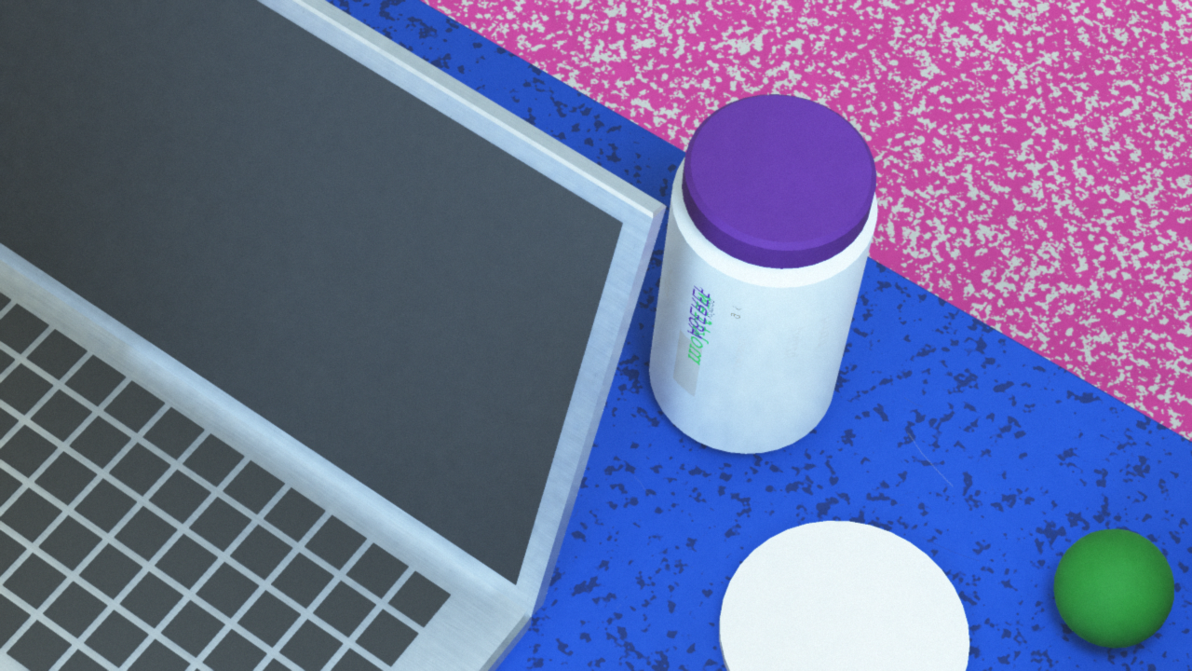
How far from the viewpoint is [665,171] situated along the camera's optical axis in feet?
3.43

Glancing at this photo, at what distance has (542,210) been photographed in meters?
0.81

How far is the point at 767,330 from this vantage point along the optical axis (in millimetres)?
896

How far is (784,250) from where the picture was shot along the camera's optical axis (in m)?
0.86

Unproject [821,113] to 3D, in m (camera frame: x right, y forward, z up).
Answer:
(0.078, 0.889, 0.077)

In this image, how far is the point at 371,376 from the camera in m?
0.90

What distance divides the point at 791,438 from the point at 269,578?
201 millimetres

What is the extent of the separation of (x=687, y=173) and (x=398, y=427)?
0.14 meters

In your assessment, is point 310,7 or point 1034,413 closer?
point 310,7

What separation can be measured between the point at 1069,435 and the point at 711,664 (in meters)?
0.17

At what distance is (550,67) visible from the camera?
6.976 feet

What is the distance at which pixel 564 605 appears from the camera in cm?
93.8

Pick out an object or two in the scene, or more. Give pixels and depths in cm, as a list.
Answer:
- ball (1114, 588): 90.8 cm

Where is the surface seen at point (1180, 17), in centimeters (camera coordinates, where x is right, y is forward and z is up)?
(49.7, 219.0, 27.0)

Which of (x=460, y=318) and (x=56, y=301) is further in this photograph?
(x=56, y=301)

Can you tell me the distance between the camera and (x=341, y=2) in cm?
108.3

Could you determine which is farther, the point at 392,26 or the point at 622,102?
the point at 622,102

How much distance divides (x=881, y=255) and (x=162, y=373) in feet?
3.76
